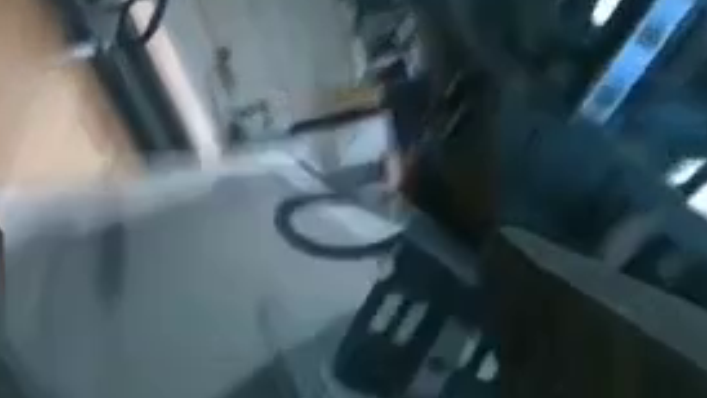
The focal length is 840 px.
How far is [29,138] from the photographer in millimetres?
467

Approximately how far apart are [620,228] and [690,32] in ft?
0.197

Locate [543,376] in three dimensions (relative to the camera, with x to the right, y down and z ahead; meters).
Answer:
(0.020, 0.019, 0.101)

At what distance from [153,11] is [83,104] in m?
0.109

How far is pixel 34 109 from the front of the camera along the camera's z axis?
1.579ft

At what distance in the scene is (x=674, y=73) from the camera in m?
0.267

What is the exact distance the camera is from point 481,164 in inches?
10.60

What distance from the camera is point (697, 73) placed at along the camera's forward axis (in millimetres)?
267

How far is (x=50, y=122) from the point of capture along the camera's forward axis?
498mm

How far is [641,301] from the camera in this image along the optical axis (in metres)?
0.092

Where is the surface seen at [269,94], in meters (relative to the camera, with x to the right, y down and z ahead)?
(-0.522, -0.639, 5.088)

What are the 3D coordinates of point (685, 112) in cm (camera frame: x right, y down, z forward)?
(9.5, -2.6, 27.1)

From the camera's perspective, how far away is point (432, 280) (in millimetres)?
278

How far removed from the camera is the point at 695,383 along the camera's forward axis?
0.261ft
